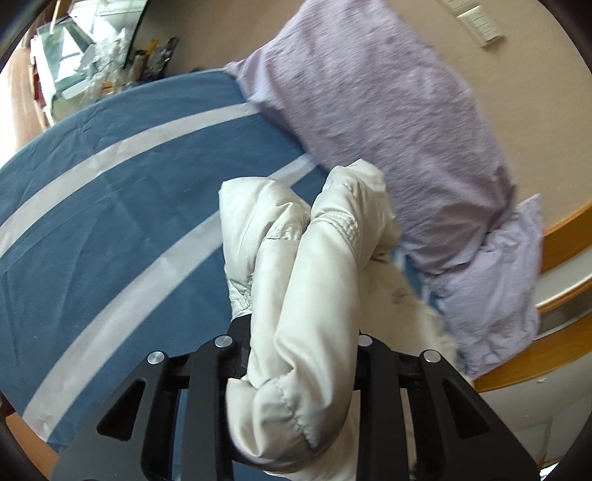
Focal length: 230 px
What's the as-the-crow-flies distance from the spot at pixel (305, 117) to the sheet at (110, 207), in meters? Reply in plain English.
distance from the spot at pixel (305, 117) to the sheet at (110, 207) is roughly 0.324 metres
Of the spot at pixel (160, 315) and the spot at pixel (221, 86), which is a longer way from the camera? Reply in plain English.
Seen from the camera, of the spot at pixel (160, 315) and the spot at pixel (221, 86) the further one is the spot at pixel (221, 86).
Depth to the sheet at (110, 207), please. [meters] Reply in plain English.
From the viewpoint of this photo, the sheet at (110, 207) is 0.162 metres away.
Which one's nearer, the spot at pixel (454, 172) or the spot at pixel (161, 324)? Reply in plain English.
Comparing the spot at pixel (454, 172) with the spot at pixel (161, 324), the nearer to the camera is the spot at pixel (161, 324).
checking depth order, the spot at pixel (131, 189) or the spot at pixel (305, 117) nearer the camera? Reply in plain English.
Weighing the spot at pixel (131, 189) against the spot at pixel (305, 117) for camera distance, the nearer is the spot at pixel (131, 189).
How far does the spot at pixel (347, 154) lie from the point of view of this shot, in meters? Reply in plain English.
The distance from the camera to the spot at pixel (347, 154) is 0.371 metres.
